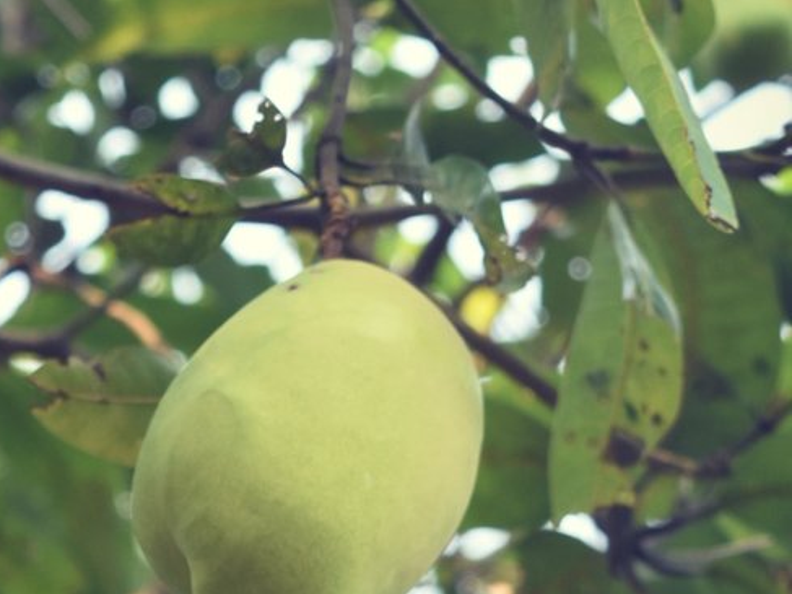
sensor-to-green mango seen at (311, 464) distance: 67.5 centimeters
the leaf with holes seen at (615, 376) distance to camera: 79.8 centimeters
the insect-damaged leaf seen at (651, 70) depth value: 71.5 centimeters
camera depth of point (729, 253): 95.2 centimeters
point (526, 476) depth estimate: 99.0 centimeters
lens-to-point (747, 479) distance: 97.1 centimeters
point (688, 576) depth from viewpoint: 98.8 centimeters
